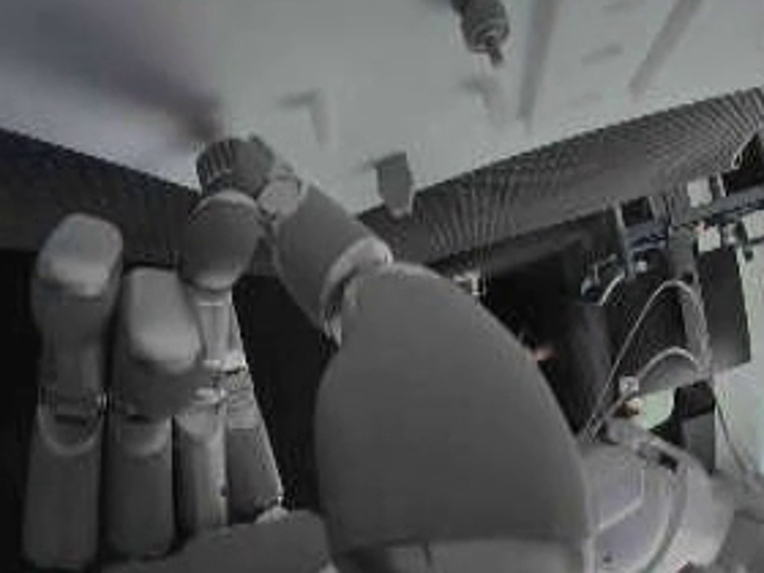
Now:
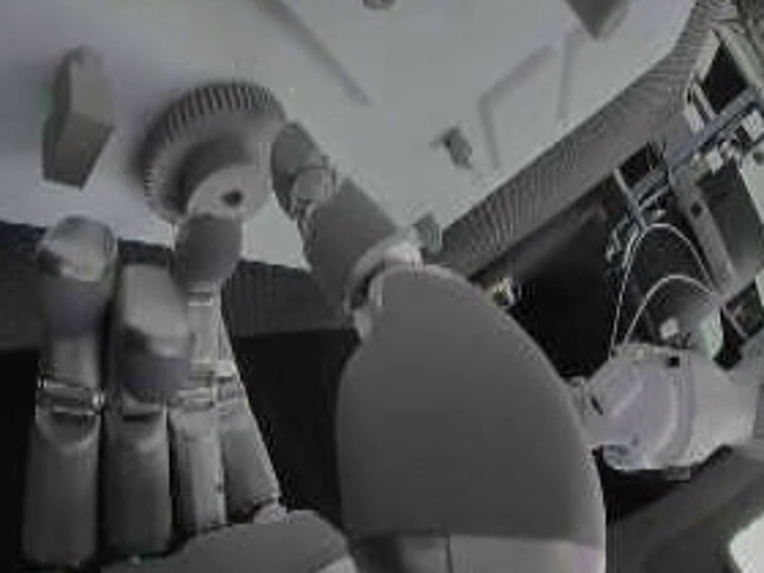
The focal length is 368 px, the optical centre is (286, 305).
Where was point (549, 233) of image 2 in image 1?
[530, 241]
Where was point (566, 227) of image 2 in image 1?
[548, 242]
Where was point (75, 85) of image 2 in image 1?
moved
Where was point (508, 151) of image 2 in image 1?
[550, 96]
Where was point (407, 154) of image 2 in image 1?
out of view
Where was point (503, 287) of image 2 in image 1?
[469, 280]
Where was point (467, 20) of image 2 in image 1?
out of view
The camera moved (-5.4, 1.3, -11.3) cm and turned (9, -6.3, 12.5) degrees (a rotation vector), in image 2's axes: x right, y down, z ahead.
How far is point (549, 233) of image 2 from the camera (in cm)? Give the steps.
In image 1: (530, 241)
Lens distortion: too large to triangulate
Depth ≈ 114.9 cm
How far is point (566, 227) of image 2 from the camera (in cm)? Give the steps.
In image 1: (548, 242)
Lens distortion: too large to triangulate
Depth ≈ 111.8 cm
